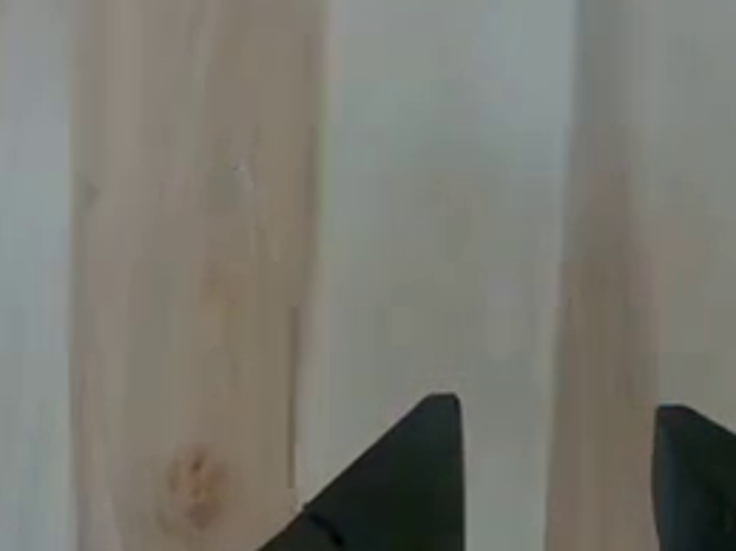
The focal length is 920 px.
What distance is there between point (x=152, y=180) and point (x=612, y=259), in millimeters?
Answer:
I get 82 mm.
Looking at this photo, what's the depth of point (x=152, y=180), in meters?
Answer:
It's about 0.168 m away.
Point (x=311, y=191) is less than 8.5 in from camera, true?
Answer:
yep
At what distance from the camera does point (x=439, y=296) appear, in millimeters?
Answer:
The depth is 164 mm.
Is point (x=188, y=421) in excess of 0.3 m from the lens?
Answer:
nope
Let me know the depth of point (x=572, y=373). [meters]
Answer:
Somewhere near 0.163 m.
